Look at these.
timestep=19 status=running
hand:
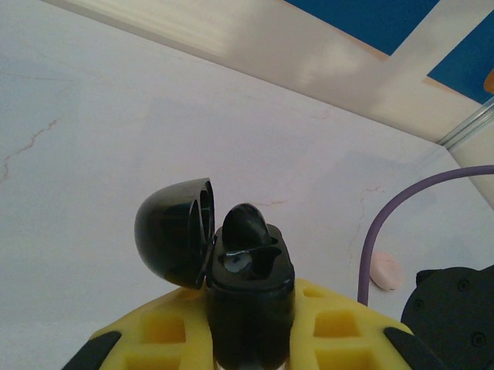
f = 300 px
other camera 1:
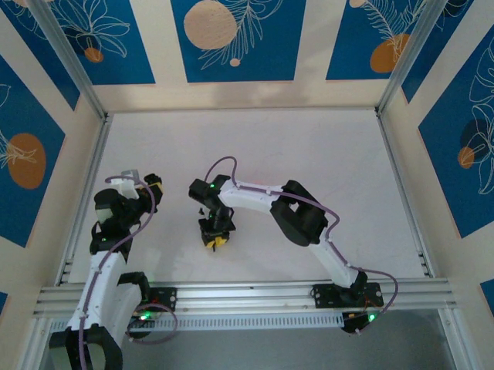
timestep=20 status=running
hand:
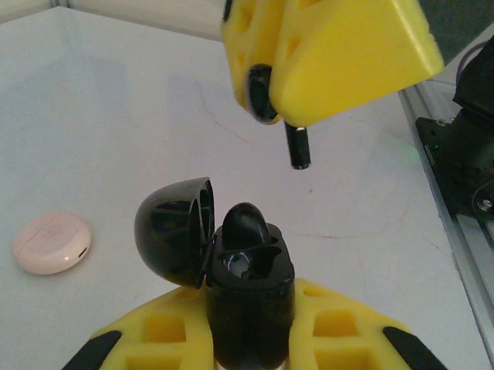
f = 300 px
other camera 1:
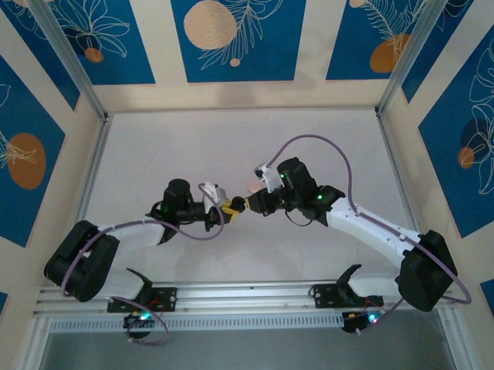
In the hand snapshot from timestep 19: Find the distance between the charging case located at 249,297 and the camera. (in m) 0.060
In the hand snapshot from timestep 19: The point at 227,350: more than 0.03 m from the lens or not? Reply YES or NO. YES
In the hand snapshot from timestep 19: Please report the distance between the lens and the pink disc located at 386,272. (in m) 0.366
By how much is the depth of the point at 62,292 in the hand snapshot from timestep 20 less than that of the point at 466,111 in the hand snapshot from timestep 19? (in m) 0.592
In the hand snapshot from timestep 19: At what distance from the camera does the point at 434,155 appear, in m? 0.763
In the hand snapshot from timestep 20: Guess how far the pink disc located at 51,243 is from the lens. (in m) 0.211
